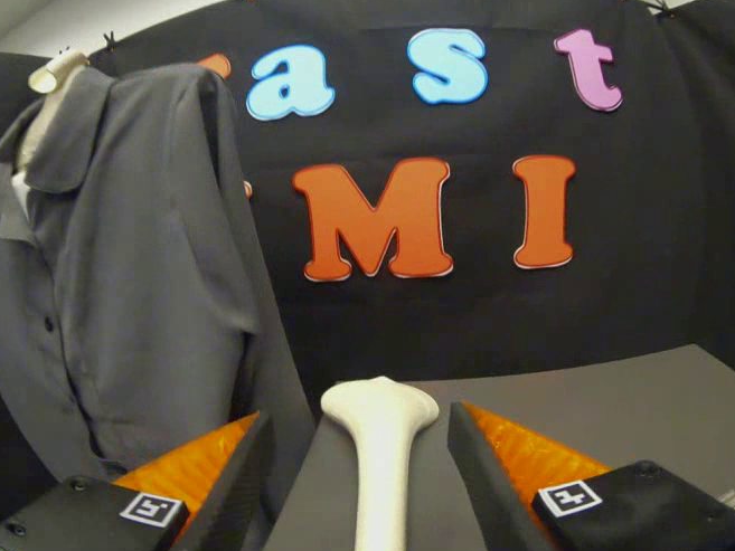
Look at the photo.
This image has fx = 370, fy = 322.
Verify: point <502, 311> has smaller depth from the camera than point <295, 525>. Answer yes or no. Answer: no
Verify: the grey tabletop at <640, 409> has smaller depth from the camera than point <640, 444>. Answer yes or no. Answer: no
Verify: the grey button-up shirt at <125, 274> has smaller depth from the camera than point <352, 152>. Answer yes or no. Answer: yes
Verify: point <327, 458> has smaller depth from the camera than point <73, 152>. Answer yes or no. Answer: no
